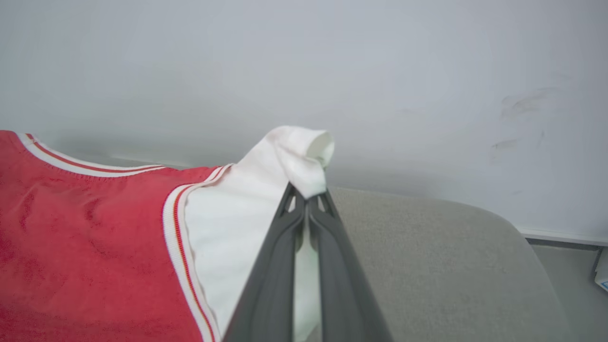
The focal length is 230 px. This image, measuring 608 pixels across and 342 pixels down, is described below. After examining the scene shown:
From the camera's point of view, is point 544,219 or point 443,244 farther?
point 544,219

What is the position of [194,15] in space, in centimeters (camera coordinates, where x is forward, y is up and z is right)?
(33.7, 22.7, -15.9)

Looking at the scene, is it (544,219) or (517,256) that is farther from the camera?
(544,219)

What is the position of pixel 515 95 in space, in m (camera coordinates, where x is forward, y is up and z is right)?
(0.371, 0.121, 0.355)

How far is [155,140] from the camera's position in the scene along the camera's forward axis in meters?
0.534

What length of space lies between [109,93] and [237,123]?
0.258 m

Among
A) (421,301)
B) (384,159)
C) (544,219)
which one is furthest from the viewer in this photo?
(544,219)

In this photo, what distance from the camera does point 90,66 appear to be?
411 mm

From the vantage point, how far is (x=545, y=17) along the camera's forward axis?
0.949 ft

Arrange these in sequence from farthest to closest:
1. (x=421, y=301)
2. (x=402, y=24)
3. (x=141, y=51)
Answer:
(x=141, y=51), (x=402, y=24), (x=421, y=301)

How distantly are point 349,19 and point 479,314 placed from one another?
41.6cm

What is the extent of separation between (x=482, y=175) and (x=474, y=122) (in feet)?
0.521

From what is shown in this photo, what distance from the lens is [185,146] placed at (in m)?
0.537

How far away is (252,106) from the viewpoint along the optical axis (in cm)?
44.0

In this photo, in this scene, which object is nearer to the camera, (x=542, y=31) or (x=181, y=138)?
(x=542, y=31)

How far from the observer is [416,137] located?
1.487ft

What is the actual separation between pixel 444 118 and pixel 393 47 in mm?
168

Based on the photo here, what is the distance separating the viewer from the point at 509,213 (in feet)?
1.942

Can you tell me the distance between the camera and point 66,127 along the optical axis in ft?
1.749

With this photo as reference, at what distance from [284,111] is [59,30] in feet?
1.334

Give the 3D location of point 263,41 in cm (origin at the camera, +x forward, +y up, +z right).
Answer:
(35.4, 19.6, -5.9)

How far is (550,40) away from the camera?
0.307 metres

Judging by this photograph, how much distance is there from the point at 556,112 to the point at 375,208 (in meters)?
0.367
